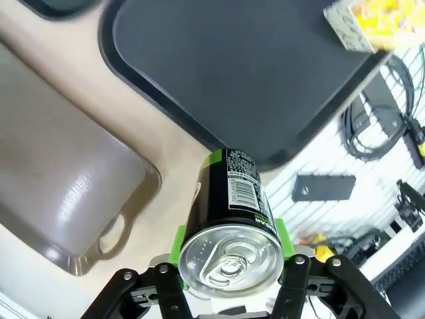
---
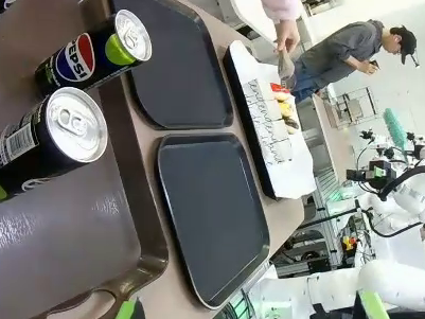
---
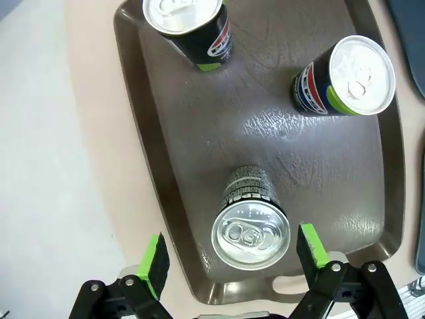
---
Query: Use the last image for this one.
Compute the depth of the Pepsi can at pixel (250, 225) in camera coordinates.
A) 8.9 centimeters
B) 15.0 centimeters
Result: B) 15.0 centimeters
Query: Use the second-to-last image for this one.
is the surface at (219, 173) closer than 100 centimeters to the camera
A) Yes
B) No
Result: A) Yes
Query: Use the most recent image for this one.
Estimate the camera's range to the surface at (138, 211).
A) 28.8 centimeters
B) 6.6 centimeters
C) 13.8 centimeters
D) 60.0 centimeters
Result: A) 28.8 centimeters
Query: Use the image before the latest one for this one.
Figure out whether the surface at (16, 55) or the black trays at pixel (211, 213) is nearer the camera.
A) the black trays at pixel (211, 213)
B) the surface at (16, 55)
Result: B) the surface at (16, 55)
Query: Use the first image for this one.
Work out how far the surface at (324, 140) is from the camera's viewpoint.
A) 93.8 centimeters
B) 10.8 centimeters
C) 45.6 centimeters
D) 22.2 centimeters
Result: C) 45.6 centimeters
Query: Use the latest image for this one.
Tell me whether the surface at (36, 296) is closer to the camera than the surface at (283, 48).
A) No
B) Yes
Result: A) No
